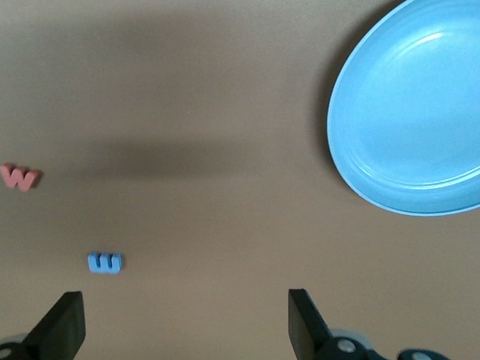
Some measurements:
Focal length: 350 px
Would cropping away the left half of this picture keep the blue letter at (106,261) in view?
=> No
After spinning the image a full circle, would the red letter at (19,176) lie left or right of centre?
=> Left
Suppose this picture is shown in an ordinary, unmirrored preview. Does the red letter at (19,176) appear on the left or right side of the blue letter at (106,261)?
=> Left
